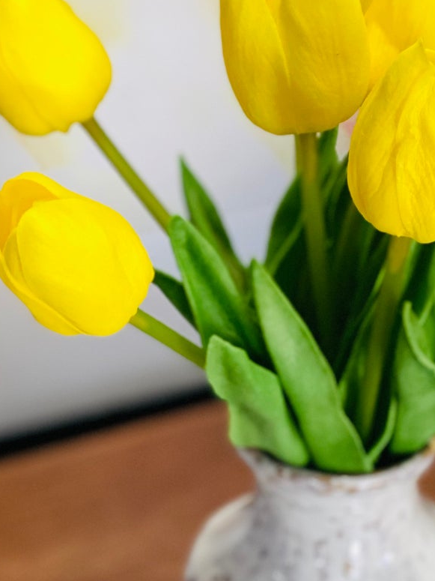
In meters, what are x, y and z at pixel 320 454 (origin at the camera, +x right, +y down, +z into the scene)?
(0.03, 0.05, 0.44)

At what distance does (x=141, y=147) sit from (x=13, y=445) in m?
0.21

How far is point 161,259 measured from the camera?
30.4 inches

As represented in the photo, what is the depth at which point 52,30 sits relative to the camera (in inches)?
15.8

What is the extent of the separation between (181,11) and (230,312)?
318 millimetres

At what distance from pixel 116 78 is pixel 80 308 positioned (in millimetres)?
370

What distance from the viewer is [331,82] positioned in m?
0.37

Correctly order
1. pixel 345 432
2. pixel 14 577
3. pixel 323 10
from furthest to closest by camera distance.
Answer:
pixel 14 577
pixel 345 432
pixel 323 10

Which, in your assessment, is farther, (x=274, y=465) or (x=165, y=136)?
(x=165, y=136)

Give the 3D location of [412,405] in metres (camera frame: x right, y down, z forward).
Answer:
(0.06, 0.04, 0.42)

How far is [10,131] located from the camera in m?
0.71

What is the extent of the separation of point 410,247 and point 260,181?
1.27 ft

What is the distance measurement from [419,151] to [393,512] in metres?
0.16

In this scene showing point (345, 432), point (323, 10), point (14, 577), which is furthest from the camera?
point (14, 577)

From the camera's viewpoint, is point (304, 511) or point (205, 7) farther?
point (205, 7)

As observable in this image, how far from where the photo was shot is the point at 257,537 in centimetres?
48

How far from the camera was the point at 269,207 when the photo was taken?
795 mm

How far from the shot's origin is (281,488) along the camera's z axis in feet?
1.49

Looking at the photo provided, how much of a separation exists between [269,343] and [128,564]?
1.11ft

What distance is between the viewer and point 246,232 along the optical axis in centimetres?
80

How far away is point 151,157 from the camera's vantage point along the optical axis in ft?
2.44

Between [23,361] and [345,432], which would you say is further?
[23,361]

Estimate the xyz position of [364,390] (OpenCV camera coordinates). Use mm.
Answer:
(48, 32, 437)
